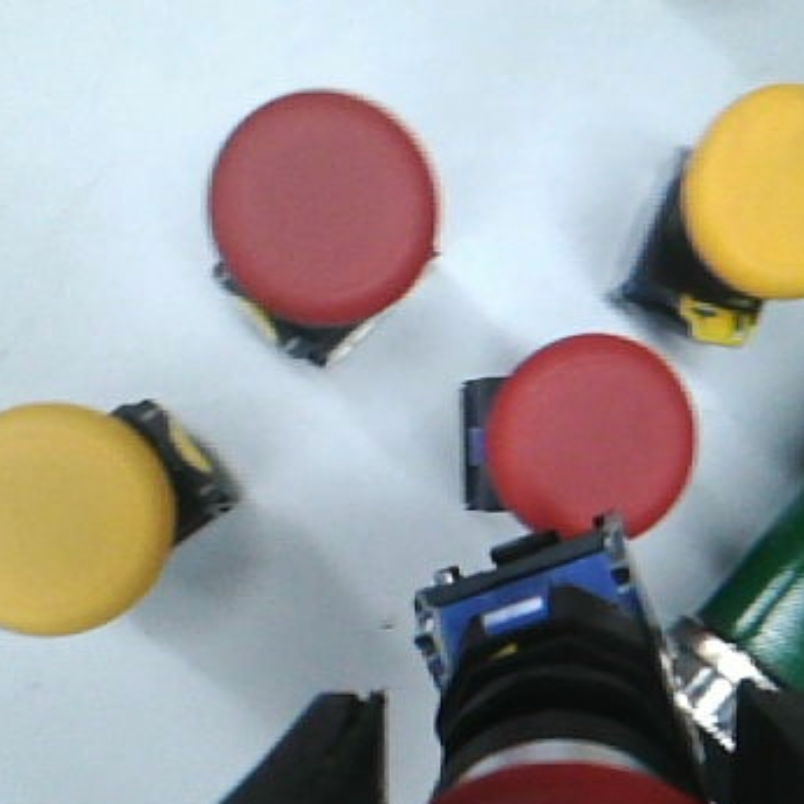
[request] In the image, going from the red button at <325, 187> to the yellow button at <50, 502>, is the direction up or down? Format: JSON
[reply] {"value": "down"}
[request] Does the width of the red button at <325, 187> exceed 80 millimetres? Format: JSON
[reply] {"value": false}
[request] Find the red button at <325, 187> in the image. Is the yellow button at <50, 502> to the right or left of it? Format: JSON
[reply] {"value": "left"}
